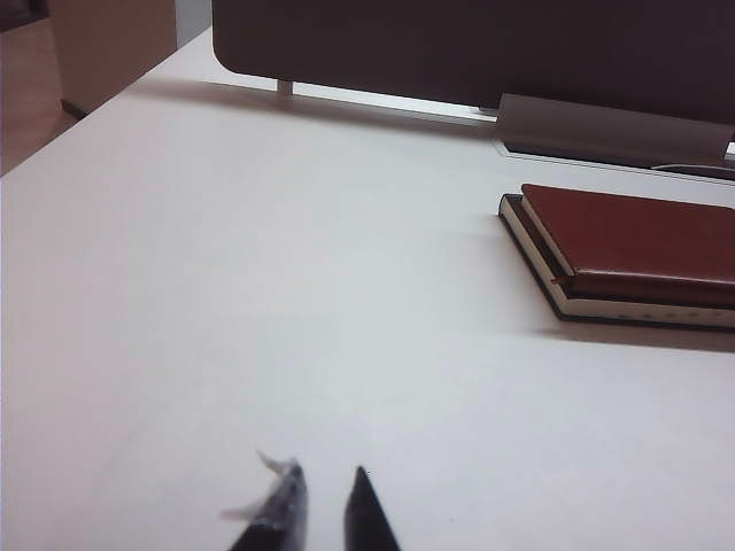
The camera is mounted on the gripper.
- the point at (x=123, y=146) distance to camera (centimeters): 54
- sensor-to-point at (x=670, y=41) distance (centimeters): 73
- point-to-point distance the point at (x=265, y=440)–the point at (x=206, y=463) (centimeters): 3
- camera depth of the point at (x=425, y=131) (centimeters): 73
